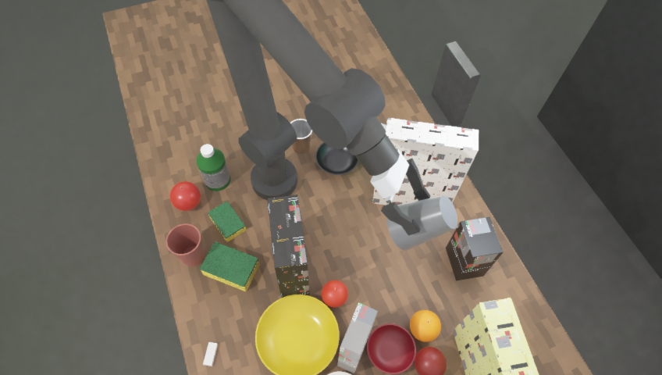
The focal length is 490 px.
Operator: Find the depth of the cup located at x=301, y=132. Give it in centimetres. Reply in plain English.
Robot: The scene depth at the cup located at x=301, y=132 is 131.5 cm.
Operator: camera to the bottle located at x=213, y=168 distance pls
Give it in centimetres. Reply in plain English.
Robot: The photo places the bottle located at x=213, y=168 at a depth of 117.4 cm.
Operator: Give me the depth of the box located at x=288, y=245. Give it in centimetres. Reply in plain English.
Robot: The photo places the box located at x=288, y=245 at a depth of 96.3 cm.
Operator: Taking 70 cm as the threshold, is the spot at x=276, y=262 beyond it from the camera?
Robot: yes
Operator: the depth at the spot at x=229, y=248? Give it in centimetres. Reply in plain English.
Robot: The distance from the camera to the spot at x=229, y=248 is 113.8 cm.
Operator: Compared with the spot at x=154, y=82, is the spot at x=219, y=162 closer to the camera?
Robot: yes
Operator: How far from the camera would you say the spot at x=422, y=195 is? Give it in centimetres. Reply in plain English.
Robot: Along the camera's viewing axis, the spot at x=422, y=195 is 90.0 cm out.
Operator: The spot at x=324, y=357 is how far from the camera? Give it in centimetres. Reply in plain English.
Robot: Seen from the camera, the spot at x=324, y=357 lies at a depth of 103.9 cm.
